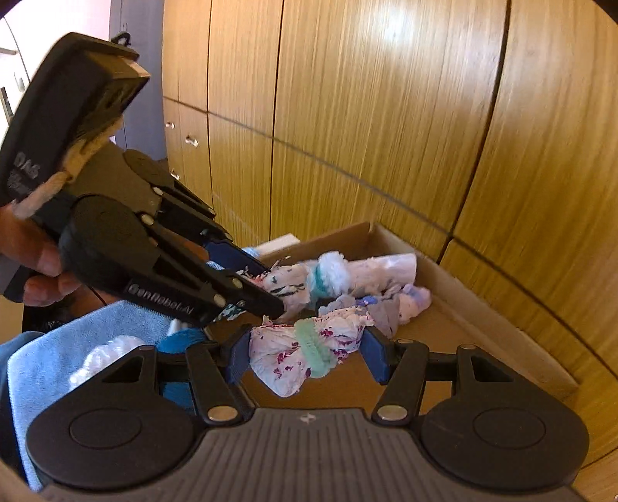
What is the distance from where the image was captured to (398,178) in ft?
0.879

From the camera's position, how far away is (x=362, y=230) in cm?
30.3

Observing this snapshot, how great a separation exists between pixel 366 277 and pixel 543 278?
15.3 centimetres

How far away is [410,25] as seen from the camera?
0.182m

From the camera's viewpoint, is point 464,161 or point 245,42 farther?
point 245,42

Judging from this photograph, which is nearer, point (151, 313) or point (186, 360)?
point (186, 360)

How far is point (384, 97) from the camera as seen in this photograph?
0.243 metres

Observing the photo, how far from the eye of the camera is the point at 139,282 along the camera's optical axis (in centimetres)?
9.9

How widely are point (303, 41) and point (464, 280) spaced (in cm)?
33.7

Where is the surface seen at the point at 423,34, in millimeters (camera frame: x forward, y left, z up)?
(178, -100, 197)

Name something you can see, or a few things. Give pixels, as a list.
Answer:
- green band (309, 350)

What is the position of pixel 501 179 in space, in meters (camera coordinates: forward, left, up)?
(0.182, -0.151, 0.064)

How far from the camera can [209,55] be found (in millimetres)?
501

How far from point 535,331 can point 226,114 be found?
0.618m

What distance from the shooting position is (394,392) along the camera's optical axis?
63mm

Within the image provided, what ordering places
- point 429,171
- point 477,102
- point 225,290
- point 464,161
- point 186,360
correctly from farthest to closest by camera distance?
point 429,171
point 464,161
point 477,102
point 225,290
point 186,360

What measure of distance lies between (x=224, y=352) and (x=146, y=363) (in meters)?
0.027

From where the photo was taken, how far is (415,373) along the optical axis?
0.233 feet
